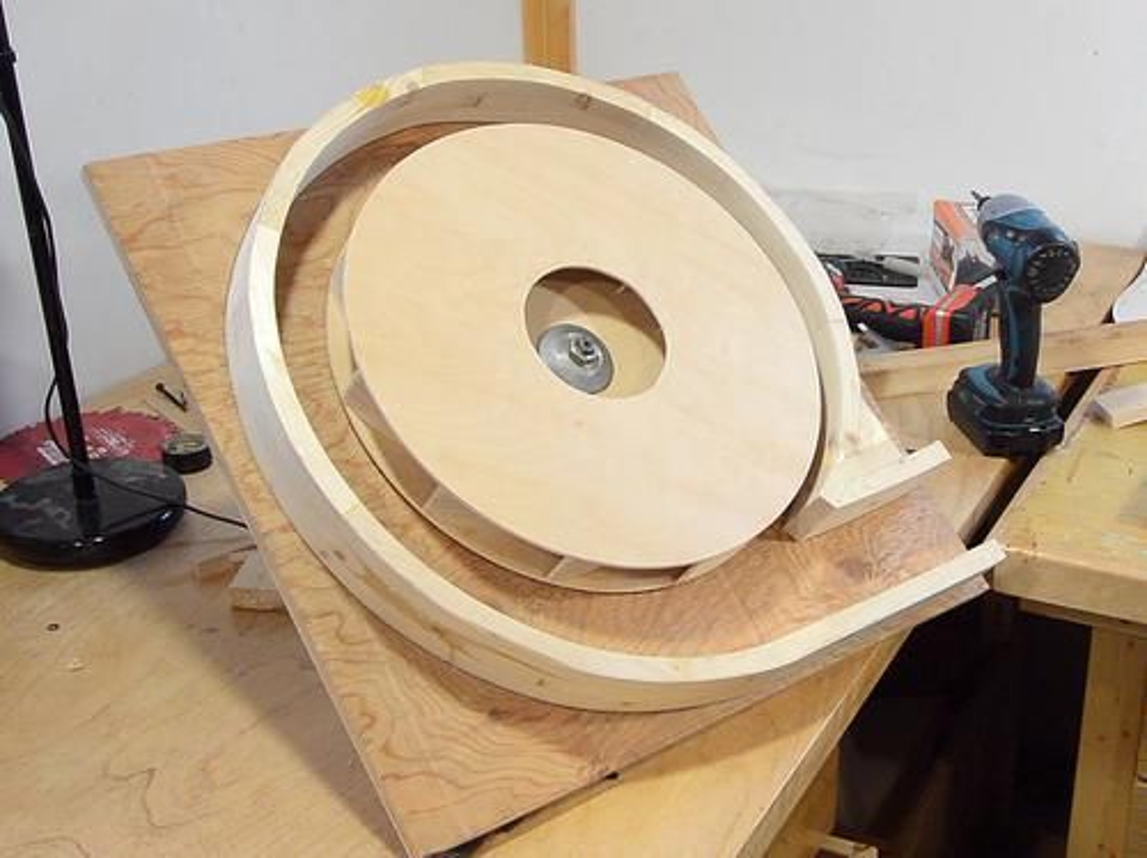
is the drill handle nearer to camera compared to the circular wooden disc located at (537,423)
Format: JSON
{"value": false}
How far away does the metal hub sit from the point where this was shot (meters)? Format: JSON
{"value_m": 1.54}
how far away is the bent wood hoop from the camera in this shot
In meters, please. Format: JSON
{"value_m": 1.36}
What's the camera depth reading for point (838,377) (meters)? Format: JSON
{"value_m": 1.62}
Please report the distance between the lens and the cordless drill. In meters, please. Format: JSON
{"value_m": 1.79}
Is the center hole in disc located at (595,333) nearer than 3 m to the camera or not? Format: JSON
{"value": true}
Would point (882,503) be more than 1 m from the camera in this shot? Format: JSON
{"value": true}
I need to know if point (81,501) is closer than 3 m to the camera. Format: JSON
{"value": true}
